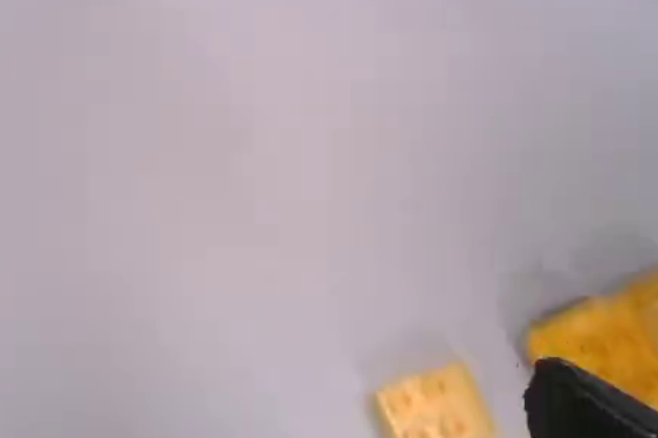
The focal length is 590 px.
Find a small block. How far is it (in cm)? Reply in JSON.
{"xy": [436, 414], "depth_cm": 24.2}
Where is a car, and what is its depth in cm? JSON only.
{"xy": [613, 353], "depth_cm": 25.1}
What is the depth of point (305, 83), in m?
0.360
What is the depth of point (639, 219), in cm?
31.1
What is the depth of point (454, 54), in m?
0.369
